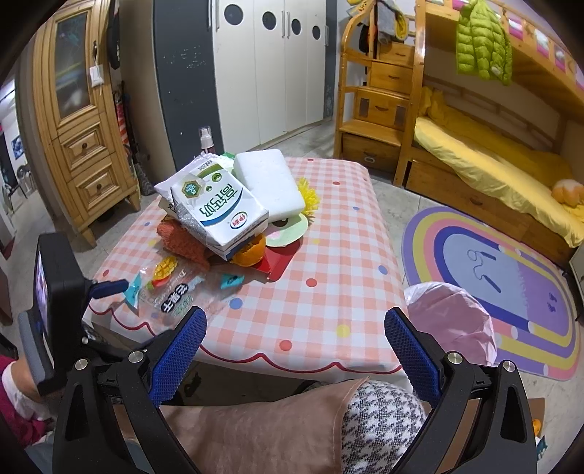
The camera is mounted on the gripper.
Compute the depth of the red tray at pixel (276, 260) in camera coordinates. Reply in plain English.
I'd say 27.3 cm.

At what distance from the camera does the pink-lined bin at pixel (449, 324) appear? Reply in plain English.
Estimated at 44.0 cm.

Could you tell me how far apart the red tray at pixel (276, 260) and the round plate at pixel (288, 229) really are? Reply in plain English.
They're about 4.5 cm apart.

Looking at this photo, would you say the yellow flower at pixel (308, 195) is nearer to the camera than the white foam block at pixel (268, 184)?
no

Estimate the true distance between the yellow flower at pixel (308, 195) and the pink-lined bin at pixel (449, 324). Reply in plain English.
Close to 46.8 cm.

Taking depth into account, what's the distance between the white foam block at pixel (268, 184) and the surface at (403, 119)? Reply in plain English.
Roughly 149.8 cm.

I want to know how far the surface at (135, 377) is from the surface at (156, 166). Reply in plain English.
The distance is about 147.9 cm.

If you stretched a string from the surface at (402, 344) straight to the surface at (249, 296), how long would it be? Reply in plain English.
The distance is about 18.2 cm.

